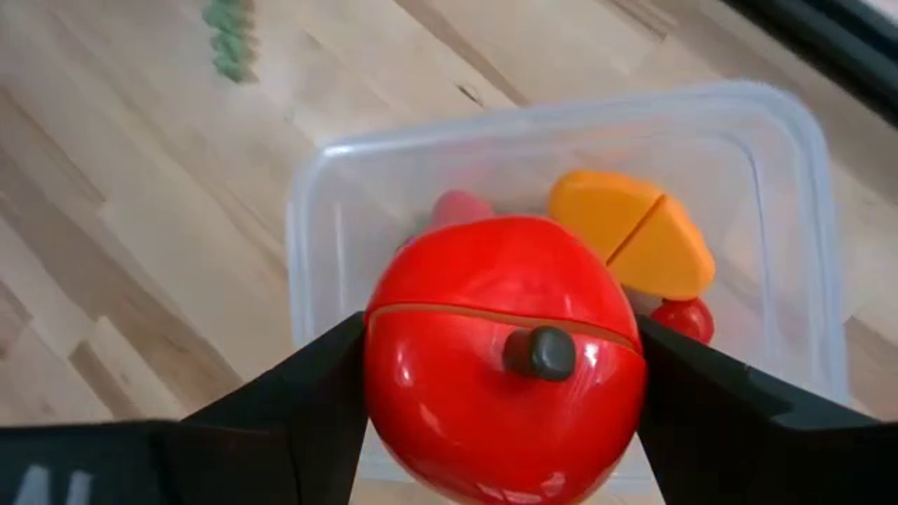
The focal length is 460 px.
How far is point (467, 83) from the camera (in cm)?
23.9
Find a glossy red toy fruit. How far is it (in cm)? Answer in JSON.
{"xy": [507, 365], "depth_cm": 7.4}
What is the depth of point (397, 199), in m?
0.248
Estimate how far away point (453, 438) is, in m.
0.076
